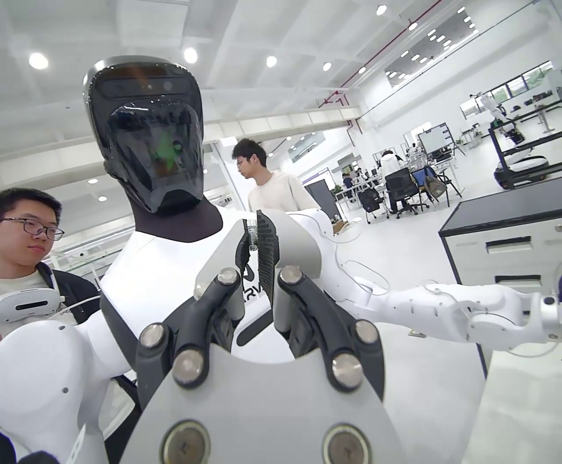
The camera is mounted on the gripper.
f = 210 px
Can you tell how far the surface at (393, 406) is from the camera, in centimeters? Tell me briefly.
The estimated depth of the surface at (393, 406) from the camera is 102.6cm.

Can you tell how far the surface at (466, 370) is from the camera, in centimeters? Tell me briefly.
The estimated depth of the surface at (466, 370) from the camera is 99.0cm.

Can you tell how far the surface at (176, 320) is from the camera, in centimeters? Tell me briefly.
The estimated depth of the surface at (176, 320) from the camera is 7.8cm.

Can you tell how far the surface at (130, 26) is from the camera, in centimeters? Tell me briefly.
The estimated depth of the surface at (130, 26) from the camera is 293.5cm.

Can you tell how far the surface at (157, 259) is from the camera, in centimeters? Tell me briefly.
The estimated depth of the surface at (157, 259) from the camera is 28.3cm.

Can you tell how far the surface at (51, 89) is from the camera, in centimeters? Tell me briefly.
The estimated depth of the surface at (51, 89) from the camera is 317.4cm.

